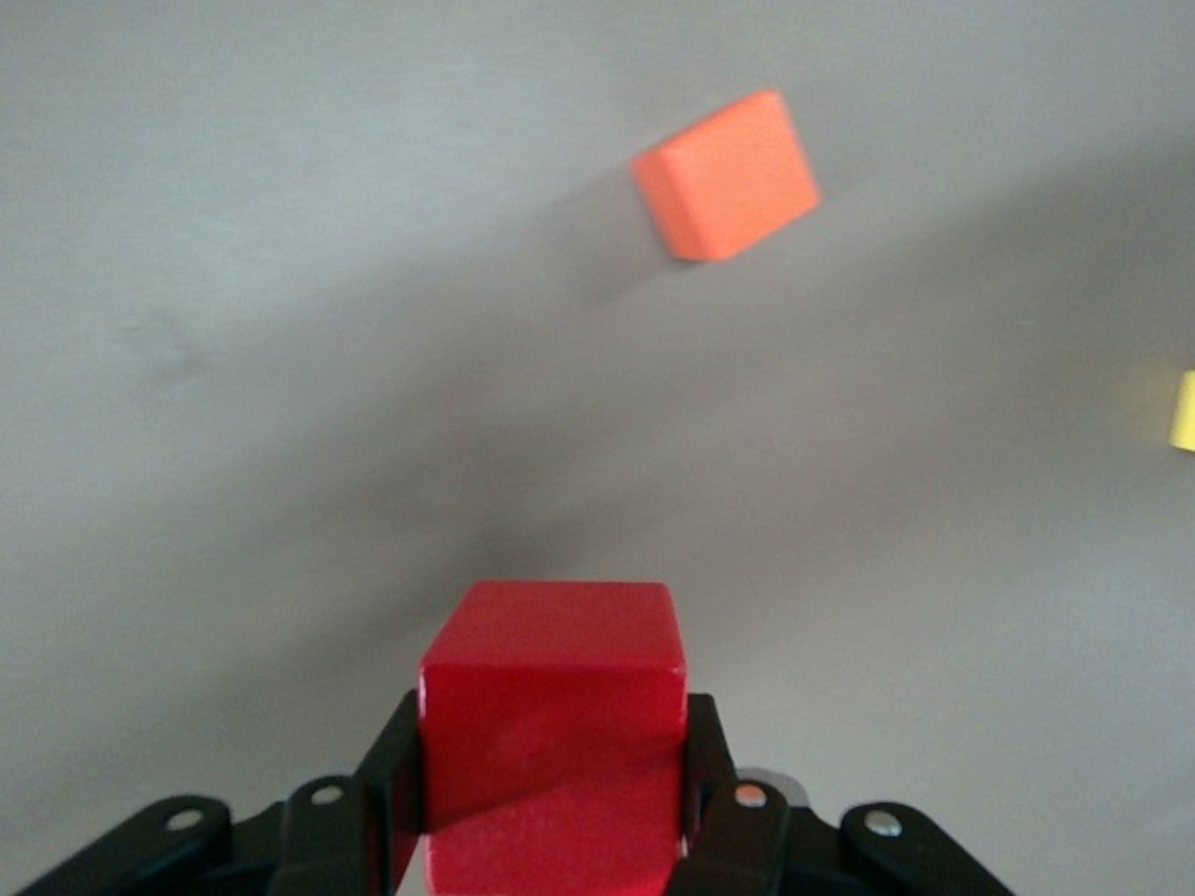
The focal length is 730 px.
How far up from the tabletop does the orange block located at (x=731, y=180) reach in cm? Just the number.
4.4
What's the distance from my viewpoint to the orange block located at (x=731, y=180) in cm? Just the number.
29.1
